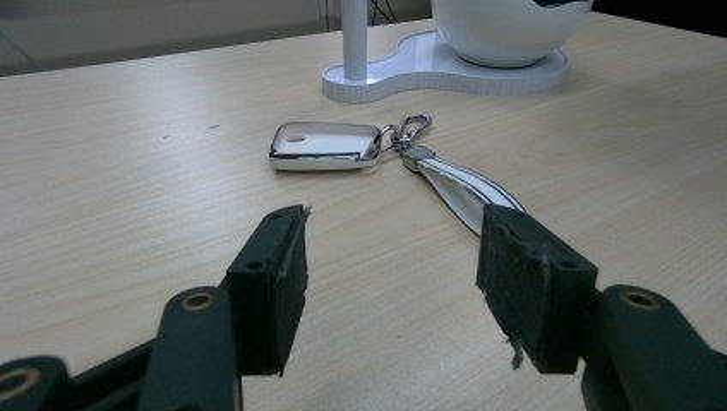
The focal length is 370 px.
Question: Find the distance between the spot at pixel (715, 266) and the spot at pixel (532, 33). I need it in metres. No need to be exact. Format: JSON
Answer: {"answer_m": 0.21}

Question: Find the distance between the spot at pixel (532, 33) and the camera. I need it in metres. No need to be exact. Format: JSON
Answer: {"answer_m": 0.29}

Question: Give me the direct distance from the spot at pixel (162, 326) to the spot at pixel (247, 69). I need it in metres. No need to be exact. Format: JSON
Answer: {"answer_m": 0.35}

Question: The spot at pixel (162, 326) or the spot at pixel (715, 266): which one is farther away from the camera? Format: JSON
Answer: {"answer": "spot at pixel (715, 266)"}

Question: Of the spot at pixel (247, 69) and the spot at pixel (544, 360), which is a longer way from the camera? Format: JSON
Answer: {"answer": "spot at pixel (247, 69)"}

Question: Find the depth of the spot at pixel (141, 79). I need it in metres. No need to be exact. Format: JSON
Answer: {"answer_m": 0.35}

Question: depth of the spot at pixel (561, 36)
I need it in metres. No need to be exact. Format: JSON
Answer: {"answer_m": 0.30}

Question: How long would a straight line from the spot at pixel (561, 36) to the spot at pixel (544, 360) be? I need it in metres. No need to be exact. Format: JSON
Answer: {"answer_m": 0.31}

